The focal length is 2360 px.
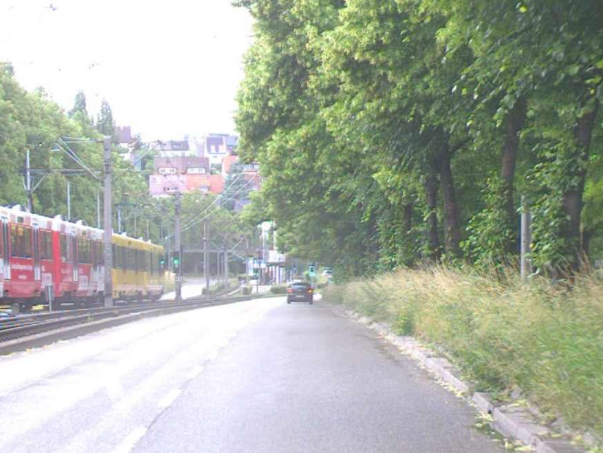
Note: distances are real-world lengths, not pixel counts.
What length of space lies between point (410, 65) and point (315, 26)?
401 inches

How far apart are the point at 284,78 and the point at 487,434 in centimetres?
3190

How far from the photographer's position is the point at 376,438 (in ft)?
64.6

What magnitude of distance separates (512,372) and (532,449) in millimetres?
4476

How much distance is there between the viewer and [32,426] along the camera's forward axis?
20208 mm

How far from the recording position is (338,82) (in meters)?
49.2

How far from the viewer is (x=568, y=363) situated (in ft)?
65.1

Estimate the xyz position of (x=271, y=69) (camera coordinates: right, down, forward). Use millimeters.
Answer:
(-775, -4088, 62085)

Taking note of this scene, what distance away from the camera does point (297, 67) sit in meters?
51.6

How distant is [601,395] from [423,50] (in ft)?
74.2

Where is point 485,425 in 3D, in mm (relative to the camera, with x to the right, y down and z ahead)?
(1659, 1784, 21242)

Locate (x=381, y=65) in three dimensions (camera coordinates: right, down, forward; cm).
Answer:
(142, -283, 4184)

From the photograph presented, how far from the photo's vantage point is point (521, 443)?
63.9ft

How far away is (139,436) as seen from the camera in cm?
1936

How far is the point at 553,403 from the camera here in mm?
20049

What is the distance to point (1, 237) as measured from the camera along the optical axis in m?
63.3
